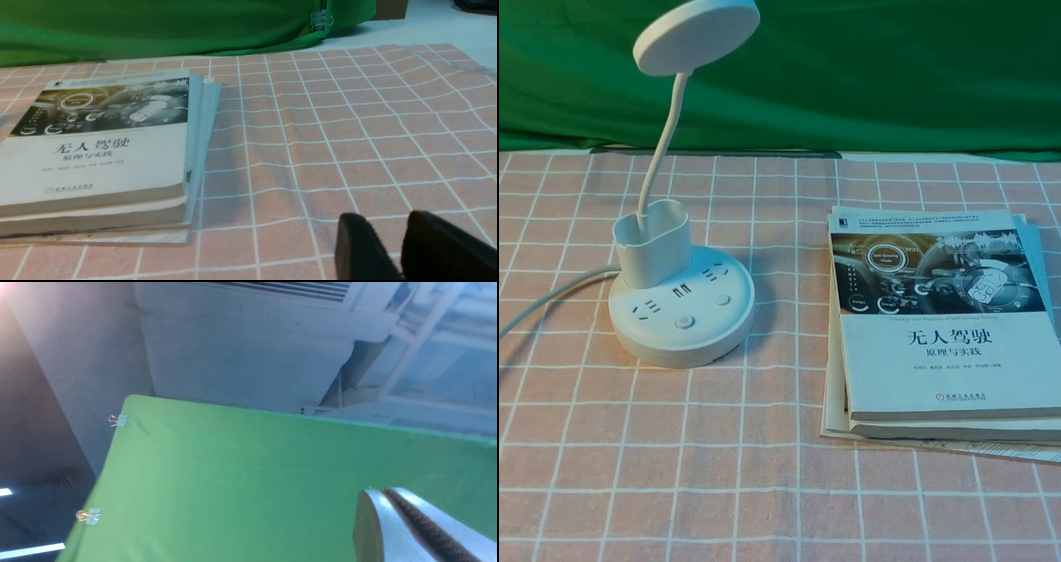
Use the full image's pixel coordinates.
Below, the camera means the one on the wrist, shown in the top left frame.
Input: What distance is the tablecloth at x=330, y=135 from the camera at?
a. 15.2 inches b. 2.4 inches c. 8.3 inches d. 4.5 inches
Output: a
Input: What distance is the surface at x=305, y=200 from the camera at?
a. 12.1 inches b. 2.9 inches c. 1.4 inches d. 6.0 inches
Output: a
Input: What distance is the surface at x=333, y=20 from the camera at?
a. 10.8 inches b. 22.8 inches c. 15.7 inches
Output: b
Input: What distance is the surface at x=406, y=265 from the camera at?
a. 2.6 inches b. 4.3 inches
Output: b
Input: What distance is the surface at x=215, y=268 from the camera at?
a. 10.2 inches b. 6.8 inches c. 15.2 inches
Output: a
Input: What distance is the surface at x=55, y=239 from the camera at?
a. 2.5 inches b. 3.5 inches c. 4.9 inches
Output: b
